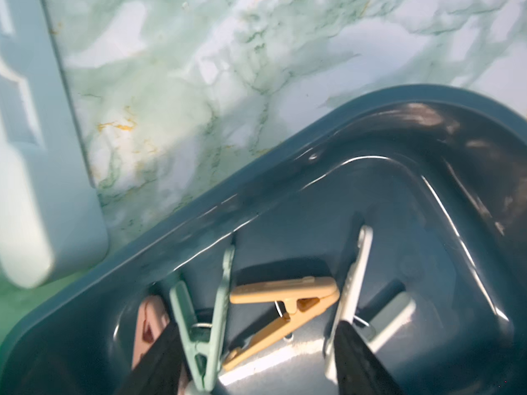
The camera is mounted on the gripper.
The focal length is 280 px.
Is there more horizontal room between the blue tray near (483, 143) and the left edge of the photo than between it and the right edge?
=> Yes
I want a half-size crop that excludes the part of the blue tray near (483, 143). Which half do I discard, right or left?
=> Right
